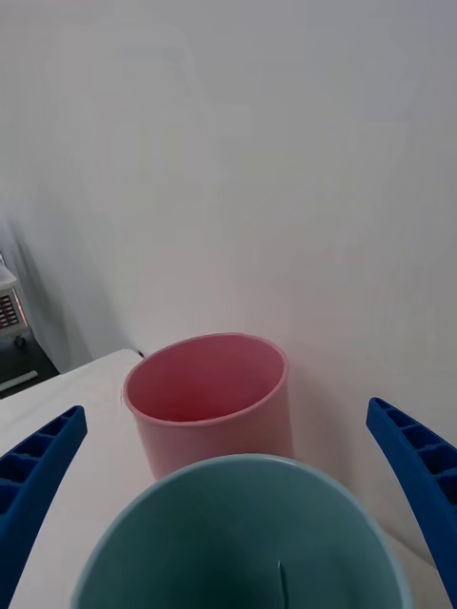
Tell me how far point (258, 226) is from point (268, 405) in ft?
0.666

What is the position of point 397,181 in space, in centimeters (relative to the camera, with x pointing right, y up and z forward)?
(13.1, 9.6, 28.2)

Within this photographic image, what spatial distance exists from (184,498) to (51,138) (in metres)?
0.940

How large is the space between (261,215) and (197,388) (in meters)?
0.221

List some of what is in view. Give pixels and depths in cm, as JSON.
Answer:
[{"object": "light blue bin", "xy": [237, 534], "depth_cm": 27.4}, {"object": "pink bin", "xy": [204, 389], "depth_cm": 46.7}]

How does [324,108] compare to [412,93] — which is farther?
[324,108]

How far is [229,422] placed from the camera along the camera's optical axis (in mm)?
307

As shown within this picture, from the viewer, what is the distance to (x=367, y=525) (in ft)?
0.664

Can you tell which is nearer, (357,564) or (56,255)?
(357,564)

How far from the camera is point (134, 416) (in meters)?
0.337

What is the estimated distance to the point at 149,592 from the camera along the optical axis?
0.240 meters

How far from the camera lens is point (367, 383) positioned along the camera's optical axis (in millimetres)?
377

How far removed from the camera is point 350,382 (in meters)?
0.395

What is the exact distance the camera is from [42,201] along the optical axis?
47.79 inches

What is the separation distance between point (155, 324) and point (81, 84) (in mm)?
471

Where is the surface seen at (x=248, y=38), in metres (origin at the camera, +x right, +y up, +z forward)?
(0.023, 0.251, 0.345)

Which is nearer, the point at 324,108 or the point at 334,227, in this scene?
the point at 324,108

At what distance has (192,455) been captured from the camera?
1.050 feet
